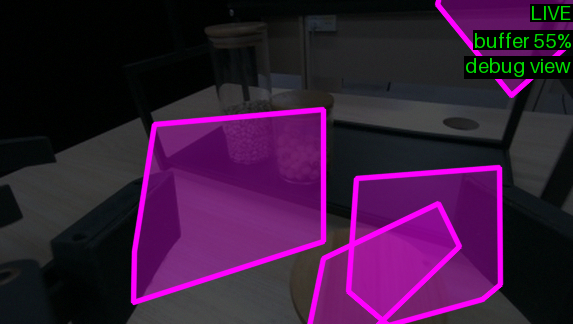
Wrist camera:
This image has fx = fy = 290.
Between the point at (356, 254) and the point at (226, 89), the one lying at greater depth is the point at (226, 89).
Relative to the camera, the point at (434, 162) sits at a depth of 0.39 metres.
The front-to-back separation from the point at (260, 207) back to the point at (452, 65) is 1.31 metres.
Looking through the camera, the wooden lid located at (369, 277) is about 0.16 metres away.
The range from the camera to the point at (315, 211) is 0.33 metres.
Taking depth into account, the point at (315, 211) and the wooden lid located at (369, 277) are 0.17 metres apart.
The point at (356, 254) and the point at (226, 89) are 0.25 metres apart.
